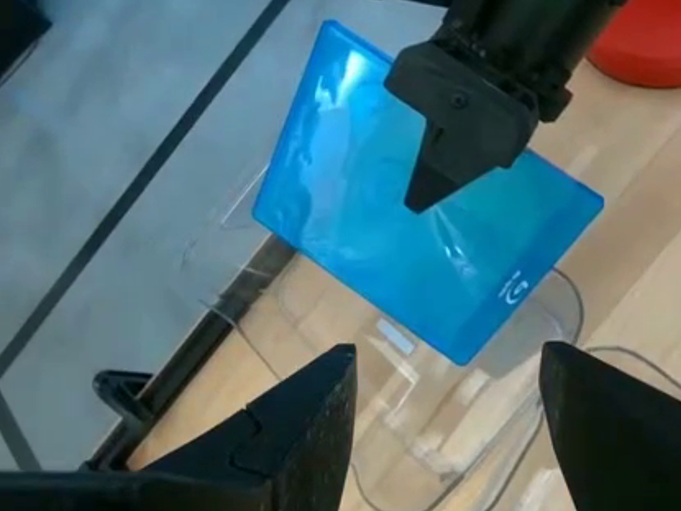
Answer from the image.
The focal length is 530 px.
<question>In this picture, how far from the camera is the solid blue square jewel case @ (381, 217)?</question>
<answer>Roughly 31.0 cm.</answer>
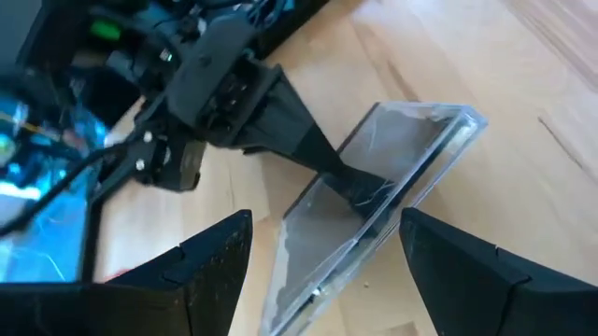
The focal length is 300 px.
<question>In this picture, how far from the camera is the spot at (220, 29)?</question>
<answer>Roughly 14.0 cm.</answer>
